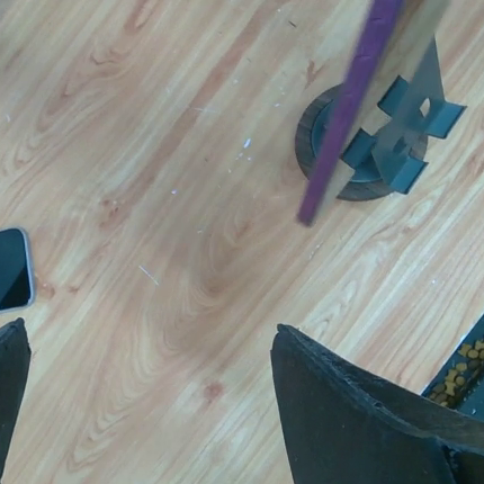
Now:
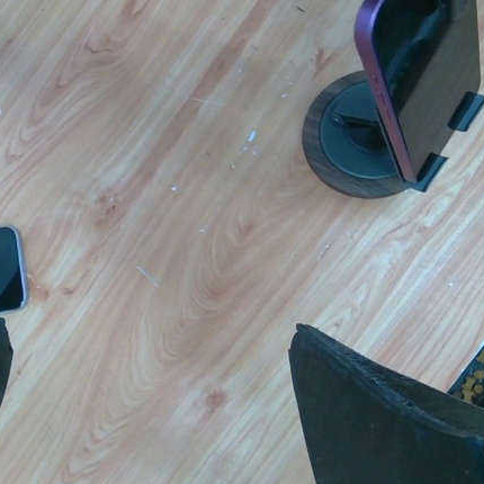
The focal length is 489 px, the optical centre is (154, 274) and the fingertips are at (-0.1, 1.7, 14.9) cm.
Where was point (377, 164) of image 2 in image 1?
[364, 169]
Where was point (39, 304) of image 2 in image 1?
[46, 302]
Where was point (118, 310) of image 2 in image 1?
[121, 306]
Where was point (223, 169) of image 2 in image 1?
[220, 174]
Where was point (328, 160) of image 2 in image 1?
[318, 165]
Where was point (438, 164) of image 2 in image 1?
[419, 169]
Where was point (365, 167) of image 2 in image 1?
[353, 171]
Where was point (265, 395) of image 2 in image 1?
[259, 387]
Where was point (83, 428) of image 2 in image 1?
[87, 418]
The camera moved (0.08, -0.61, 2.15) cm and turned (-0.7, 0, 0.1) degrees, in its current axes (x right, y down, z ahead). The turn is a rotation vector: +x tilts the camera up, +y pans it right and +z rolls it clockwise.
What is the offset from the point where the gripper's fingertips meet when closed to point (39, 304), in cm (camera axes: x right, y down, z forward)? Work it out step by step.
In image 1: (46, 302)
Lens distortion: small
With the camera's turn undone = (46, 302) rotated by (0.7, 0, -0.1) degrees = (46, 296)
Shift in y = 296 - 304 = -8 px, too small to triangulate
Depth by eye: about 39.4 cm
Right of the camera = (x - centre x) * depth / focal length = (39 - 154) * 39.4 / 489 = -9.3 cm
Down from the camera = (y - centre y) * depth / focal length = (304 - 274) * 39.4 / 489 = 2.4 cm
From the fingertips = (right, down, depth) - fingertips = (-9.3, 2.4, 39.4) - (-0.1, 1.7, 14.9) = (-9.2, 0.7, 24.5) cm
Would the fingertips close on that exact spot? no
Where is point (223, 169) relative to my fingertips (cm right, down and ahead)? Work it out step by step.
In image 1: (220, 174)
Lens distortion: small
With the camera's turn undone = (220, 174) rotated by (0.7, 0, -0.1) degrees = (220, 168)
Shift in x = 220 - 223 = -3 px, too small to triangulate
Depth by eye: about 37.1 cm
Right of the camera = (x - centre x) * depth / focal length = (223 - 154) * 37.1 / 489 = 5.2 cm
Down from the camera = (y - centre y) * depth / focal length = (169 - 274) * 37.1 / 489 = -8.0 cm
From the fingertips = (right, down, depth) - fingertips = (5.2, -8.0, 37.1) - (-0.1, 1.7, 14.9) = (5.3, -9.7, 22.2) cm
Would the fingertips close on that exact spot? no
